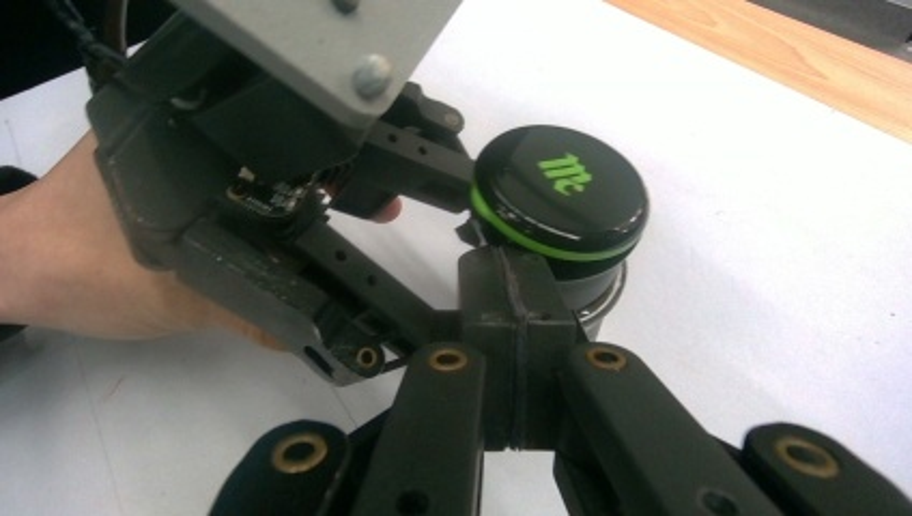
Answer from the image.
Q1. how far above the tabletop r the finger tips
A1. 0.094 meters

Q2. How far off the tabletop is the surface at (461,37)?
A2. 0.000 meters

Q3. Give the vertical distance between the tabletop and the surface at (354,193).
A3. 0.072 meters

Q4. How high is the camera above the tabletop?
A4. 0.193 meters

